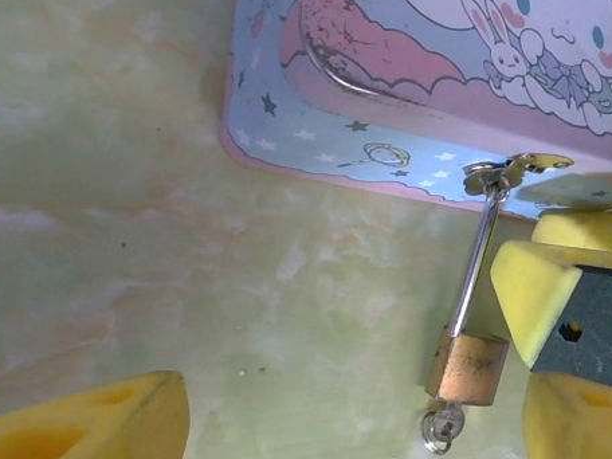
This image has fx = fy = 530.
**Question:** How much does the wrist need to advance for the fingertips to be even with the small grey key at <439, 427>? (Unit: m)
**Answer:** 0.063 metres

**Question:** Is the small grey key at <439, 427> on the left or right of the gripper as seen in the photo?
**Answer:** right

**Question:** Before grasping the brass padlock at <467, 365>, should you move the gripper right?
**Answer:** yes

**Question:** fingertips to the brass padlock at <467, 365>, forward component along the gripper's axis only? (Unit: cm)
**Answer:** 6.8 centimetres

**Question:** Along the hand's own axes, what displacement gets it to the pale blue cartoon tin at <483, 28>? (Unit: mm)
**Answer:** right: 35 millimetres, up: 43 millimetres, forward: 84 millimetres

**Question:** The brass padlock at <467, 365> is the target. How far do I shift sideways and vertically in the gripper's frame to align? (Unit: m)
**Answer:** right: 0.040 metres, down: 0.071 metres

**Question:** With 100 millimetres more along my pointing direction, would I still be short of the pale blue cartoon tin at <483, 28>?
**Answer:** no

